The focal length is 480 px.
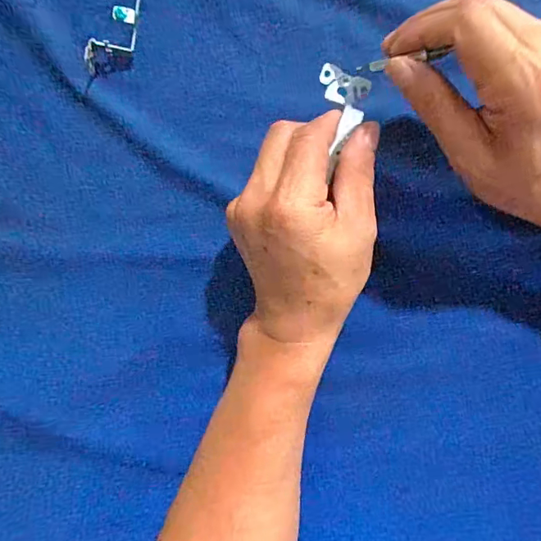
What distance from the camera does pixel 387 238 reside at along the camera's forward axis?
33.6 centimetres

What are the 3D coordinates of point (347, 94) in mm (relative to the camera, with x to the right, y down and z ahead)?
(47, -105, 286)

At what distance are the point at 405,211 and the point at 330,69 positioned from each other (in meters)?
0.11

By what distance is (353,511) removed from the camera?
34.0cm

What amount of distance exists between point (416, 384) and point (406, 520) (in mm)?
96

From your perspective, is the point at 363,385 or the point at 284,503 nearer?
the point at 284,503

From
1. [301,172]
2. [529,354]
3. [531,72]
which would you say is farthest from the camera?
[529,354]

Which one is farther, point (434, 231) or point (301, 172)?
point (434, 231)

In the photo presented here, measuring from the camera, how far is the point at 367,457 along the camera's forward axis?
1.131 feet

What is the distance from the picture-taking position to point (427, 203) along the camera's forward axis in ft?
1.07

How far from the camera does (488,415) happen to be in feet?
1.09

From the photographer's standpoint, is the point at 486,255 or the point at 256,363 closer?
the point at 256,363

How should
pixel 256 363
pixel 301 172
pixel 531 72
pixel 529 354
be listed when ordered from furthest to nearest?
pixel 529 354, pixel 256 363, pixel 301 172, pixel 531 72

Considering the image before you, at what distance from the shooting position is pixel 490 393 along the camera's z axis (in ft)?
1.09

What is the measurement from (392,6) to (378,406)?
28.1cm

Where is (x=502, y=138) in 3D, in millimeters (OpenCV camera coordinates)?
(110, -62, 222)

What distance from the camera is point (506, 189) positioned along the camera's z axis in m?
0.24

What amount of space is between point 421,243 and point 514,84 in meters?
0.14

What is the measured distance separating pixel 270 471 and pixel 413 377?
0.13 meters

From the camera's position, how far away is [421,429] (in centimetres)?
34.4

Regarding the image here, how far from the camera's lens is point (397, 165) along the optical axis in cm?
32.1

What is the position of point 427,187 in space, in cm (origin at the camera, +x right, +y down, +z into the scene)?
(10.7, -5.7, 32.3)
